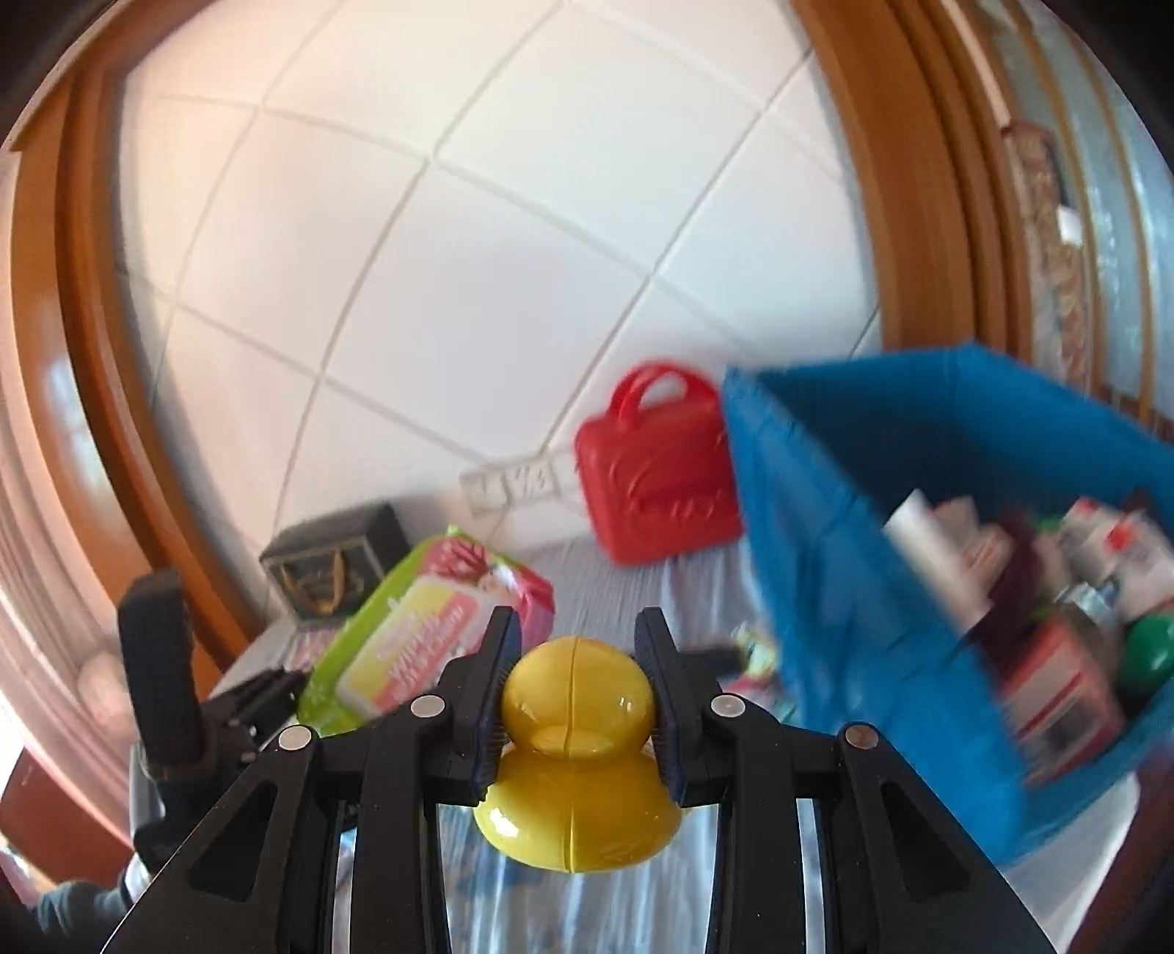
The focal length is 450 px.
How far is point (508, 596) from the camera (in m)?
0.224
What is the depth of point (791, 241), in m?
0.654
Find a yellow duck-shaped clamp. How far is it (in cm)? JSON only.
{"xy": [577, 796], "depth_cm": 7.2}
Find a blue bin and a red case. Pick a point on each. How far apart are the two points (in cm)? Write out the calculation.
Blue bin: at (899, 654), depth ≈ 14.2 cm
Red case: at (654, 468), depth ≈ 63.5 cm
Difference across the image ≈ 11.1 cm
Depth difference = 63.5 − 14.2 = 49.3 cm
Distance = √(difference across the image² + depth difference²) = √(11.1² + 49.3²) = 50.5 cm
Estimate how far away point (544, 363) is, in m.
0.727
